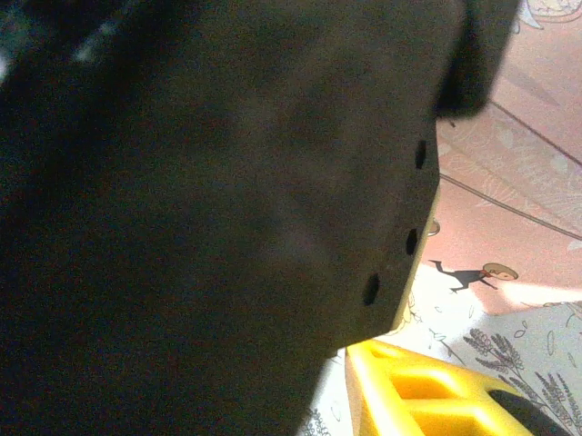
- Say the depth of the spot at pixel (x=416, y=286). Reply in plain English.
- The spot at pixel (x=416, y=286) lies at roughly 16.3cm from the camera.
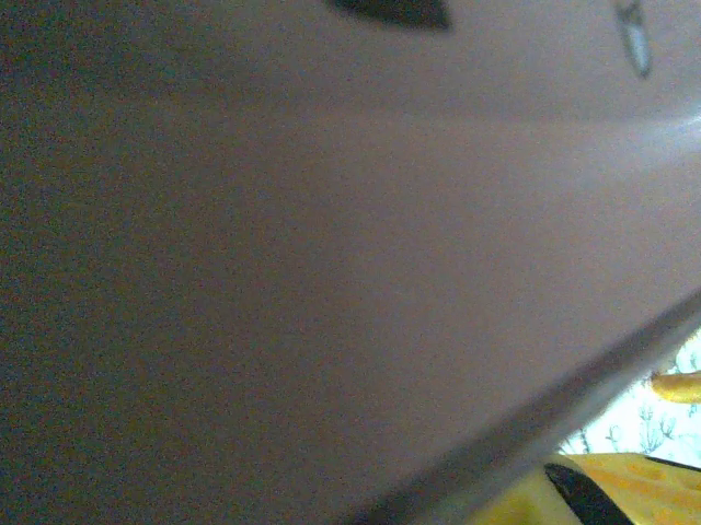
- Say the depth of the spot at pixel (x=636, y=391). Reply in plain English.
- The spot at pixel (x=636, y=391) lies at roughly 19.6cm from the camera.
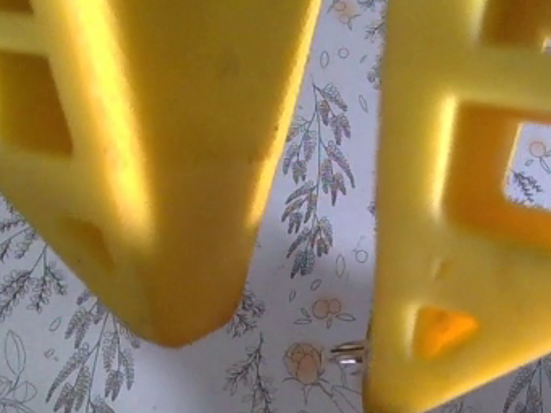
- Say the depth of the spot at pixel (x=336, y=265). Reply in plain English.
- The spot at pixel (x=336, y=265) lies at roughly 30.1cm from the camera.
